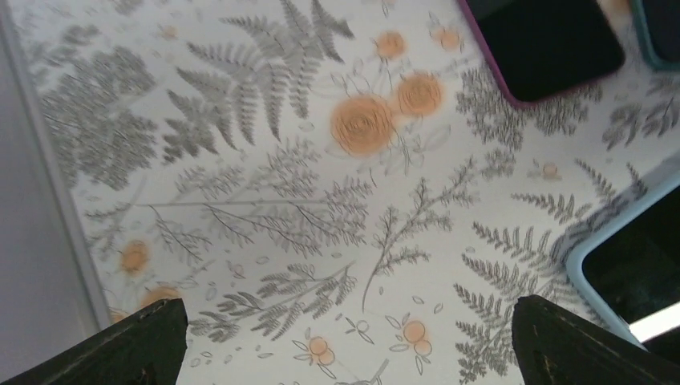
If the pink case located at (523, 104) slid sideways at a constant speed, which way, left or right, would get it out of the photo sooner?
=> Right.
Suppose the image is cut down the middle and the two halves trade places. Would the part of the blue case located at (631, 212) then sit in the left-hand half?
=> Yes.
